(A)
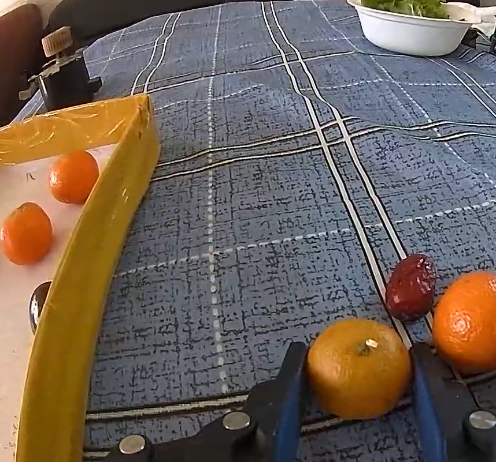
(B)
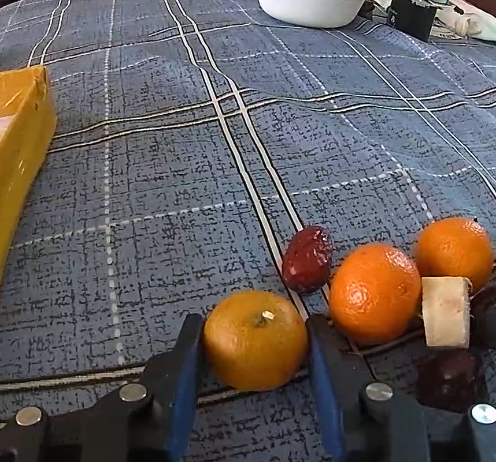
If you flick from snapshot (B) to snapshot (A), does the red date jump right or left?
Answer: right
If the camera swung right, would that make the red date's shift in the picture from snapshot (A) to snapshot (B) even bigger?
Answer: yes
